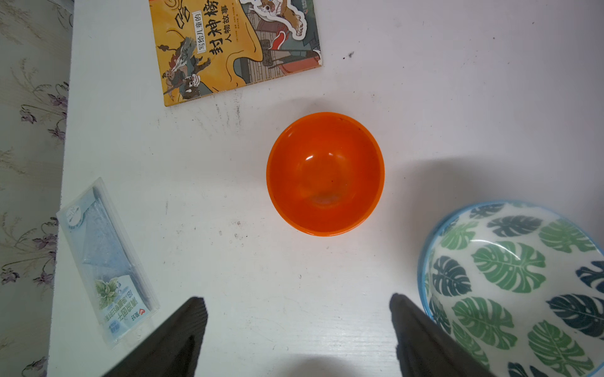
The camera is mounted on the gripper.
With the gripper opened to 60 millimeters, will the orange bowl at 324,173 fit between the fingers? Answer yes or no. No.
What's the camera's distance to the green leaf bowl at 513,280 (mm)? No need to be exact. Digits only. 190
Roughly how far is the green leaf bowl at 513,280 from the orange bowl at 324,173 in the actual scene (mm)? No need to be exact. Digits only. 196
